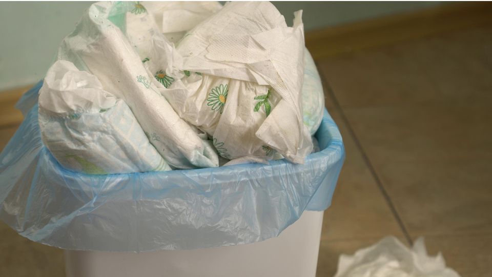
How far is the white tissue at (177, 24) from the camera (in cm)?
99.5
